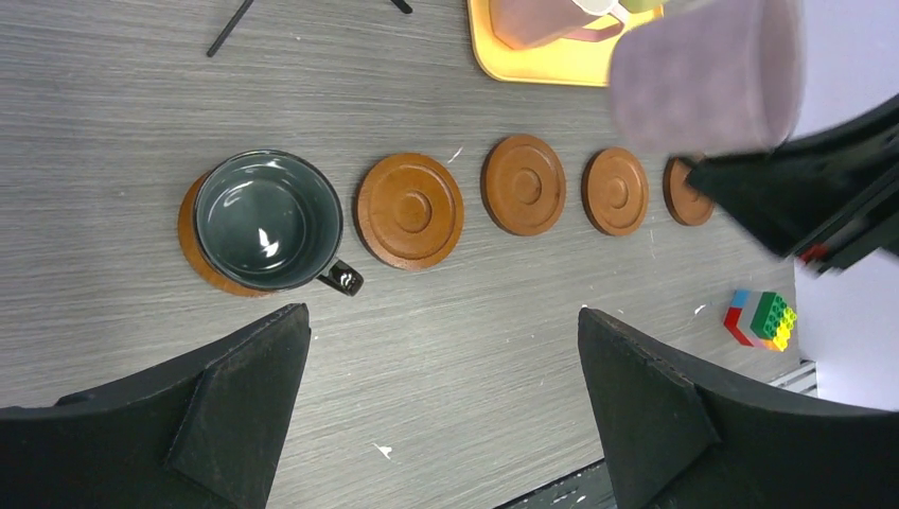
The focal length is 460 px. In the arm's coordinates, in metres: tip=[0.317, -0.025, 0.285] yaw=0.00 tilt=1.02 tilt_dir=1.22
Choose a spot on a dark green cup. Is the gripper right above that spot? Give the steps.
Dark green cup: at (266, 206)
Going straight down, the gripper lands at: (290, 293)
Error right in the image ≈ -0.023 m
Error up in the image ≈ 0.070 m
Image right, in the arm's axes = (cos(yaw), sin(yaw)) = (cos(0.00), sin(0.00)) = (1.000, 0.000)
Image up, in the arm's axes = (-sin(yaw), cos(yaw)) = (0.000, 1.000)
Move = error right × image right + error up × image up = -0.023 × (1.000, 0.000) + 0.070 × (0.000, 1.000) = (-0.023, 0.070) m
Goal = tip + move = (0.317, -0.025) + (-0.023, 0.070) = (0.294, 0.045) m
Length of the move = √((-0.023)² + 0.070²) = 0.074 m
Lined up (within 0.02 m)? 0.074 ≥ 0.02, so no
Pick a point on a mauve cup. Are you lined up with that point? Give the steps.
Mauve cup: at (706, 64)
Going straight down, the gripper lands at: (290, 293)
Error right in the image ≈ 0.157 m
Error up in the image ≈ 0.123 m
Image right, in the arm's axes = (cos(yaw), sin(yaw)) = (cos(0.00), sin(0.00)) = (1.000, 0.000)
Image up, in the arm's axes = (-sin(yaw), cos(yaw)) = (0.000, 1.000)
Move = error right × image right + error up × image up = 0.157 × (1.000, 0.000) + 0.123 × (0.000, 1.000) = (0.157, 0.123) m
Goal = tip + move = (0.317, -0.025) + (0.157, 0.123) = (0.474, 0.098) m
Length of the move = √(0.157² + 0.123²) = 0.199 m
Lined up (within 0.02 m)? 0.199 ≥ 0.02, so no
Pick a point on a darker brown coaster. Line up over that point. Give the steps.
Darker brown coaster: at (523, 179)
Going straight down, the gripper lands at: (290, 293)
Error right in the image ≈ 0.239 m
Error up in the image ≈ 0.122 m
Image right, in the arm's axes = (cos(yaw), sin(yaw)) = (cos(0.00), sin(0.00)) = (1.000, 0.000)
Image up, in the arm's axes = (-sin(yaw), cos(yaw)) = (0.000, 1.000)
Move = error right × image right + error up × image up = 0.239 × (1.000, 0.000) + 0.122 × (0.000, 1.000) = (0.239, 0.122) m
Goal = tip + move = (0.317, -0.025) + (0.239, 0.122) = (0.556, 0.097) m
Length of the move = √(0.239² + 0.122²) = 0.268 m
Lined up to begin with (within 0.02 m)? 0.268 ≥ 0.02, so no
